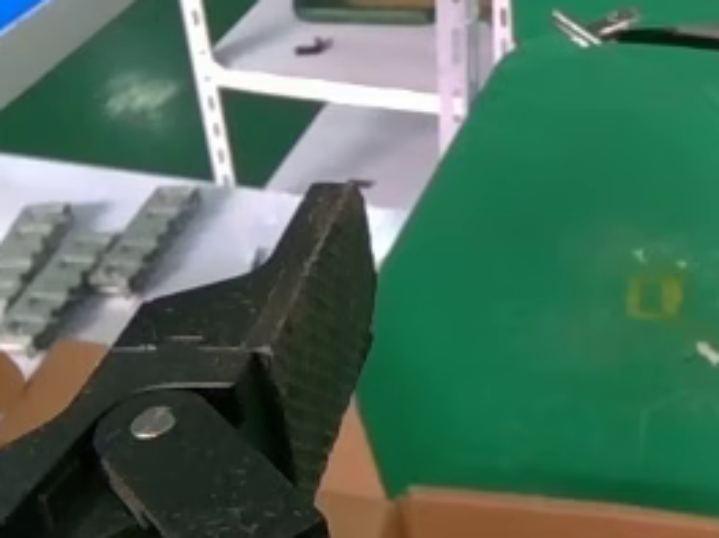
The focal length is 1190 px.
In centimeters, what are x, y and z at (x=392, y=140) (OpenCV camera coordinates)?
(5.7, -20.8, 195.3)

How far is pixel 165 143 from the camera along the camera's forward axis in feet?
7.500

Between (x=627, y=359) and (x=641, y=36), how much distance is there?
2.816ft

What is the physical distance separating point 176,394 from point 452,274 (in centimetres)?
58.3

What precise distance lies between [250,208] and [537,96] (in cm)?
25.0

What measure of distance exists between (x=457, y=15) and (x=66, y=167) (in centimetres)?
34.2

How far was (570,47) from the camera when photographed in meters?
0.883

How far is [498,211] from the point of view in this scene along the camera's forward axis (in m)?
0.738

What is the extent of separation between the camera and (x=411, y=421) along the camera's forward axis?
0.617 m

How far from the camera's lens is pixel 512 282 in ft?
2.256

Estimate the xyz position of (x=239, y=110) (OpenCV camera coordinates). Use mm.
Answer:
(-207, -292, 2264)

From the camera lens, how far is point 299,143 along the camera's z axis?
1.990 m

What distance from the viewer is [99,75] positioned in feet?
8.212

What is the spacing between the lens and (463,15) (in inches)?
36.02

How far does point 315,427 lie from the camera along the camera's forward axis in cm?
13.9

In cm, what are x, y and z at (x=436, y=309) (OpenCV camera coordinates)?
(4.4, 2.2, 67.7)
